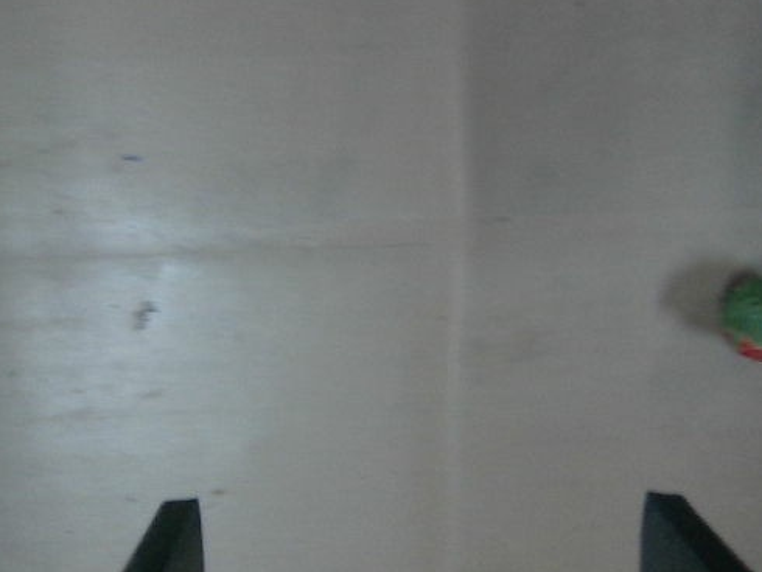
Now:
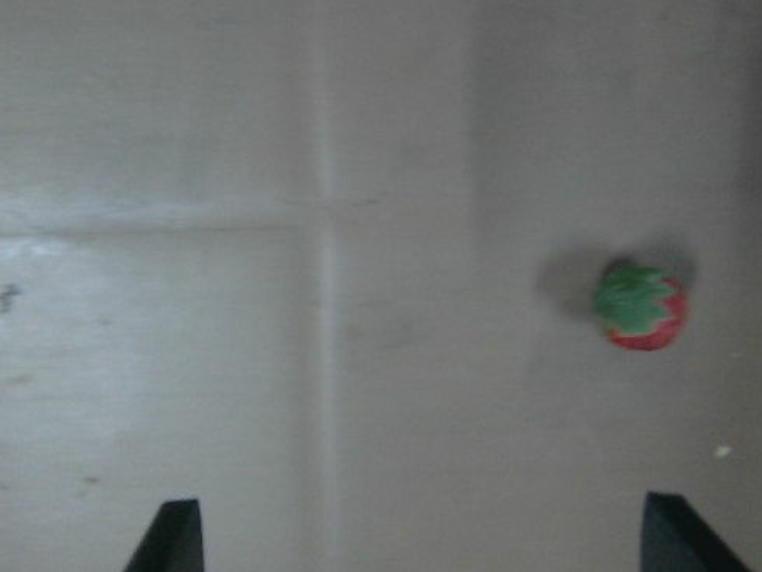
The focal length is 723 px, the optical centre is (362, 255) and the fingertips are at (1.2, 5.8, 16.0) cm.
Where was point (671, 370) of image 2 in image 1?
out of view
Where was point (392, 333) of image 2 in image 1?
[519, 346]
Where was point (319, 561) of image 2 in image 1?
out of view
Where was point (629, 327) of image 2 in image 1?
out of view
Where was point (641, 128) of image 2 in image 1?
out of view
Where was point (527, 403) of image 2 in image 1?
[650, 414]
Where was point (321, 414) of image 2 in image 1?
[446, 426]
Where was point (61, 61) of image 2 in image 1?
[205, 86]
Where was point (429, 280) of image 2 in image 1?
[557, 294]
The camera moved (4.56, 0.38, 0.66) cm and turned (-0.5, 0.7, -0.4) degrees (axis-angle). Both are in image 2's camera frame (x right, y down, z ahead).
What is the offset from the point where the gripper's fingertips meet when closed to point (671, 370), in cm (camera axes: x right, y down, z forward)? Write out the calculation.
Same point in image 1: out of view, so can't triangulate
Depth ~ 28.2 cm
Right of the camera = (x - centre x) * depth / focal length = (671 - 362) * 28.2 / 723 = 12.1 cm
Down from the camera = (y - centre y) * depth / focal length = (370 - 255) * 28.2 / 723 = 4.5 cm
From the fingertips = (right, down, depth) - fingertips = (12.1, 4.5, 28.2) - (1.2, 5.8, 16.0) = (10.9, -1.3, 12.2) cm
If I closed now, would that point be between the fingertips? no
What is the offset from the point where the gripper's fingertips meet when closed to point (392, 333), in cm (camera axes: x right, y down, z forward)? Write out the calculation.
Same point in image 1: (519, 346)
Lens distortion: small
Corrected for the turn = (519, 346) rotated by (0.5, -0.7, 0.4) degrees = (509, 340)
Disparity in x = 509 - 392 = 117 px
Pixels from centre = 509 - 362 = 147 px
Depth = (focal length * move right - pixels from centre * move ahead) / disparity = (723 * 4.56 - 147 * 0.66) / 117 = (3296.88 - 97.02) / 117 = 3199.86 / 117 = 27.3 cm
Right of the camera = (x - centre x) * depth / focal length = (392 - 362) * 27.3 / 723 = 1.1 cm
Down from the camera = (y - centre y) * depth / focal length = (333 - 255) * 27.3 / 723 = 2.9 cm
From the fingertips = (right, down, depth) - fingertips = (1.1, 2.9, 27.3) - (1.2, 5.8, 16.0) = (-0.1, -2.9, 11.3) cm
If I closed now, would that point be between the fingertips? no
